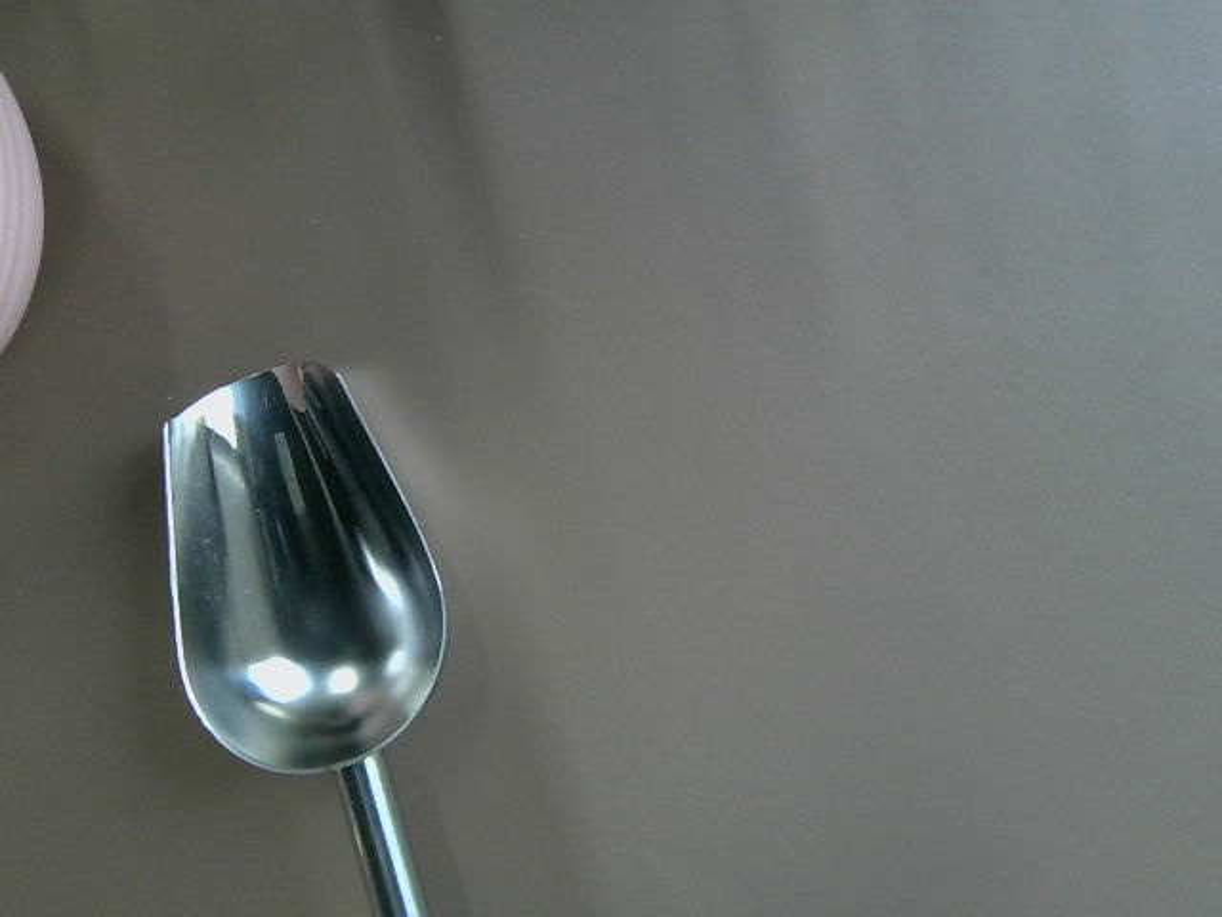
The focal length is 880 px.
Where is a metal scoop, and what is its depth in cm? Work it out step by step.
Position in the image: (302, 577)
Opposite edges: (178, 656), (444, 632)
Span in pixels = √((444 − 178)² + (656 − 632)²) = 267 px
Real span ≈ 9.9 cm
Distance = focal length × real span ÷ span in pixels = 880 × 9.9 ÷ 267 = 32.6 cm
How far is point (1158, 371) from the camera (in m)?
0.349
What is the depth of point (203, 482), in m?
0.335
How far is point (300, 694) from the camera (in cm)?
32.6
